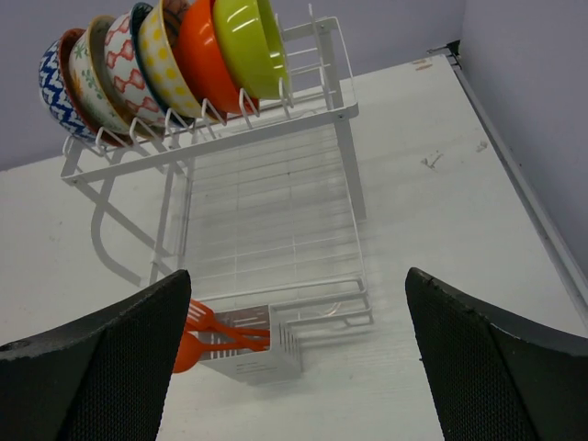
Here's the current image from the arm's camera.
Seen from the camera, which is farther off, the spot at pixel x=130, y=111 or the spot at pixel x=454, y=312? spot at pixel x=130, y=111
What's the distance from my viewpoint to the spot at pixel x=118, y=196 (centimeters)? 69.6
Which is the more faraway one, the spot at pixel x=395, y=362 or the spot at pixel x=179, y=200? spot at pixel x=179, y=200
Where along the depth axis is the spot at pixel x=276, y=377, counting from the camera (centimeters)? 42.8
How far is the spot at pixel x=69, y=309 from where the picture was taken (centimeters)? 58.1
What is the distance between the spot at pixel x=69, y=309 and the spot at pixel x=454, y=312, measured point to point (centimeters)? 64.6
